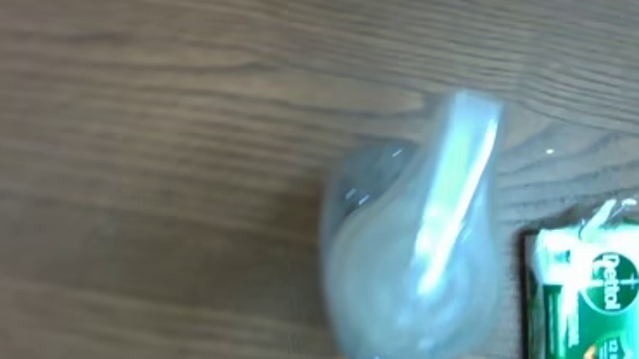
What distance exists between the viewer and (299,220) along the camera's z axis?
0.277 m

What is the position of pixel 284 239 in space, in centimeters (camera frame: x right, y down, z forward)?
(-1.6, 2.9, 27.7)

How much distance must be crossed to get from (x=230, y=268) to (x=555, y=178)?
0.167m

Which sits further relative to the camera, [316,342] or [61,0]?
[61,0]

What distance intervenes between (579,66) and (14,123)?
279 mm

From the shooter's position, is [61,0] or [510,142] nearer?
[510,142]

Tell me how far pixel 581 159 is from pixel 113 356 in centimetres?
24.8

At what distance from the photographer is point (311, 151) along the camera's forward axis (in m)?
0.281

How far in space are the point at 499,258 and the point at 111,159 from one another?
195 millimetres

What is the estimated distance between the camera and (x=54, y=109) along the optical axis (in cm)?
29.2

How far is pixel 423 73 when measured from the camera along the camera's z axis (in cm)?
28.1

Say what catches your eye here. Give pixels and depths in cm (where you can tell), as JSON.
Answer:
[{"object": "packet", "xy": [596, 323], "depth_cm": 23.3}, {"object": "bottle", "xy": [408, 264]}]

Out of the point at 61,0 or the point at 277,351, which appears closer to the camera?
the point at 277,351

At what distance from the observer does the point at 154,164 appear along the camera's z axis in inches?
11.24

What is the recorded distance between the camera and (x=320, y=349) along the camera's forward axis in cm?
26.9

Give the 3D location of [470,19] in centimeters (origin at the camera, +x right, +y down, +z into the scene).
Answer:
(7.7, -8.1, 28.2)

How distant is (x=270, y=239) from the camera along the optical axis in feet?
0.909

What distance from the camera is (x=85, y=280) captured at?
282mm
